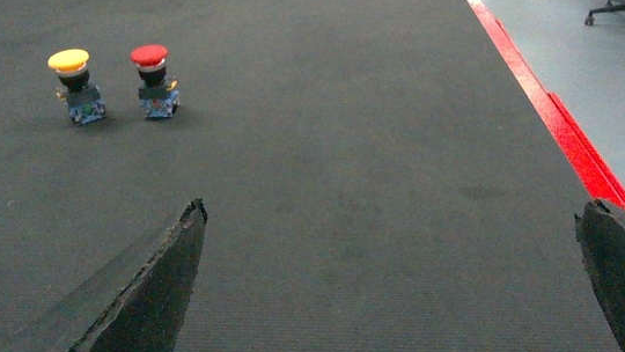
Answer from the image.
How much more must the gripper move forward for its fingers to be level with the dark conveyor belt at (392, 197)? 9.7 in.
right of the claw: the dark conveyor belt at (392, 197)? Yes.
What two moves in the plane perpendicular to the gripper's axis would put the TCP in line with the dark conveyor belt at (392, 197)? Right 1.2 in / down 8.2 in.
